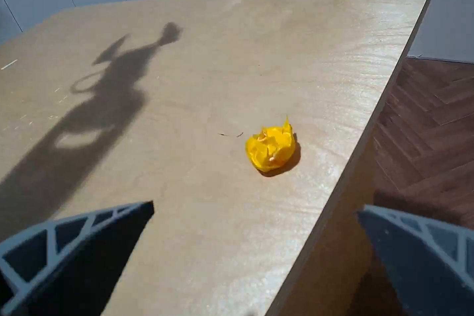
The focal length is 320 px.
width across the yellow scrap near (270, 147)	3.9 centimetres
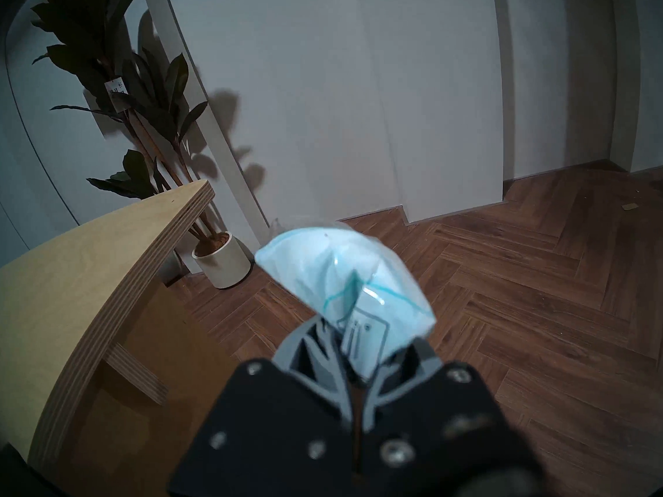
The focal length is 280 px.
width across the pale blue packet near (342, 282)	3.5 centimetres
